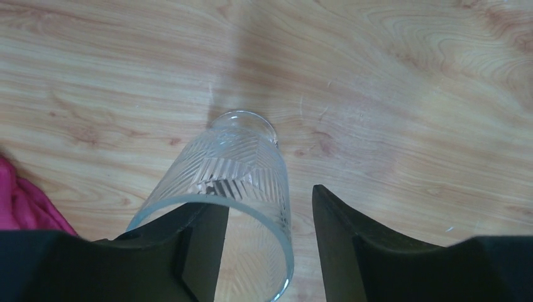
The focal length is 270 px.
Determine the left-right offset of the pink cloth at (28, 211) from the fingertips. (in millimeters) -> Roughly 197 mm left.
In the direction the gripper is pointing, how far off is the pink cloth? (in millimeters) -> The pink cloth: 19 mm.
